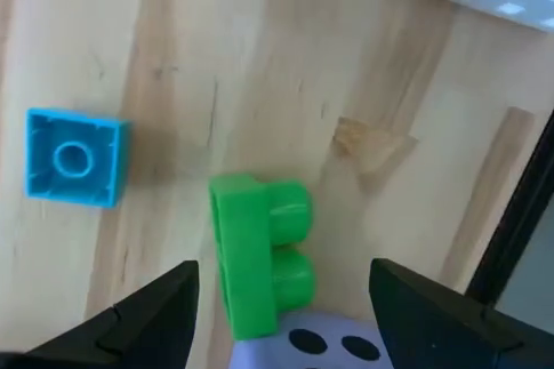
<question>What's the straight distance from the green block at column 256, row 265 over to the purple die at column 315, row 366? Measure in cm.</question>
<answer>4.6 centimetres.</answer>
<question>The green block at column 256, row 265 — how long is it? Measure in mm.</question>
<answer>64 millimetres.</answer>
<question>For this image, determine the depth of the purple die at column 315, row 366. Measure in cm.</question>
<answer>14.3 centimetres.</answer>
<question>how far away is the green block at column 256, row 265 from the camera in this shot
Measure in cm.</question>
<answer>14.1 centimetres.</answer>
